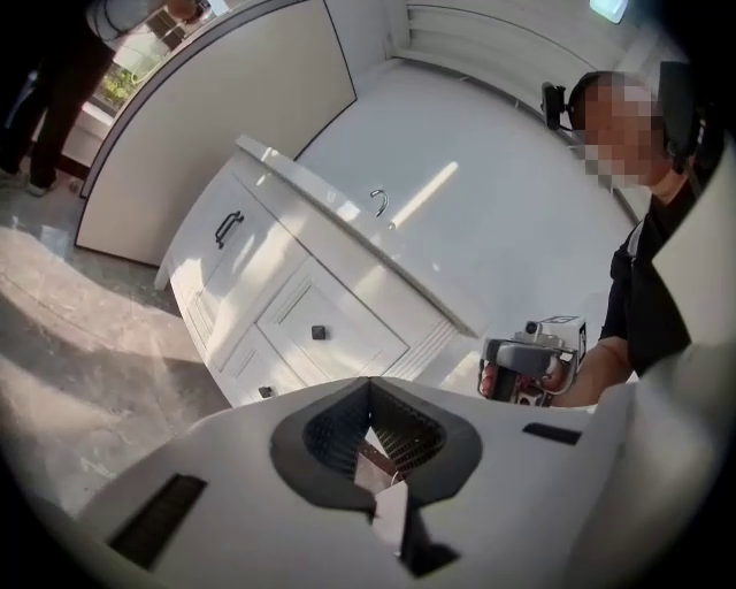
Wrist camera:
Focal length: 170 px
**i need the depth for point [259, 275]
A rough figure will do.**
Approx. 0.41 m

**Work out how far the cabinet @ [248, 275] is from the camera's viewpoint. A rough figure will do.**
Approx. 0.41 m

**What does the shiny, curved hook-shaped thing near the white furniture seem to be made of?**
It seems to be made of metal.

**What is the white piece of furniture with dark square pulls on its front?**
a white cabinet

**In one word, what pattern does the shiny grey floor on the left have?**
marbled

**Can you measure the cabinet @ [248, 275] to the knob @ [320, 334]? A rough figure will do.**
Approx. 0.27 m

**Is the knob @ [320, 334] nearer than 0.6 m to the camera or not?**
Yes

